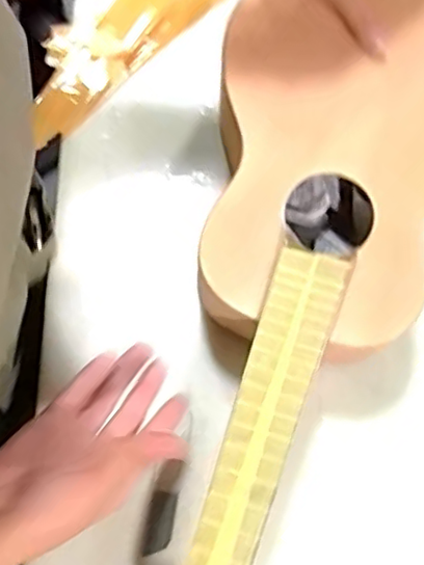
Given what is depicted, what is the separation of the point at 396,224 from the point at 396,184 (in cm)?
2.9

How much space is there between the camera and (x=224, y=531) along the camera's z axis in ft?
1.249

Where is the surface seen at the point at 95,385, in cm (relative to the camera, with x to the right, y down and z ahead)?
(-7.1, 6.3, 38.6)

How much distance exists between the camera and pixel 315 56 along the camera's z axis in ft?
1.569

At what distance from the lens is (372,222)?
17.66 inches

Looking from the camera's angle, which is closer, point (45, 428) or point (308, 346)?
point (45, 428)

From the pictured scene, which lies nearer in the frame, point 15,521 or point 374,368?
point 15,521

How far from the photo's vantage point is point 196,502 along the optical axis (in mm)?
451

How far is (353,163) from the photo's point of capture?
1.496ft

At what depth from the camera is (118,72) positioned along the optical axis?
55.6cm

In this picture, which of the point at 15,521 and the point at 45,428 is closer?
the point at 15,521

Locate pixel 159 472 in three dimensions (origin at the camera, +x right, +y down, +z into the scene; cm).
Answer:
(-3.7, 13.5, 44.7)

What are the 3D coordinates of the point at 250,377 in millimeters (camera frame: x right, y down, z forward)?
(24, 61, 410)

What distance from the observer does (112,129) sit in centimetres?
54.4

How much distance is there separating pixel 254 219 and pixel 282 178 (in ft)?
0.110

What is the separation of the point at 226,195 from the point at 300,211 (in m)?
0.055

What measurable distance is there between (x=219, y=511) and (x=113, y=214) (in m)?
0.269

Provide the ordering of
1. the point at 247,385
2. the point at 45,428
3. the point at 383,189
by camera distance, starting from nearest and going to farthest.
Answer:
1. the point at 45,428
2. the point at 247,385
3. the point at 383,189

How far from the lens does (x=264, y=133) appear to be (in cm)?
46.1

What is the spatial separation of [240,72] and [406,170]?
13.2cm

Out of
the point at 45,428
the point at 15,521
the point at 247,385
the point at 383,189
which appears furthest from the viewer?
the point at 383,189

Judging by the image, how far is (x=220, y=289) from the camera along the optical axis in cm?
43.3

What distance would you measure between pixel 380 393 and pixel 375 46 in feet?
0.796
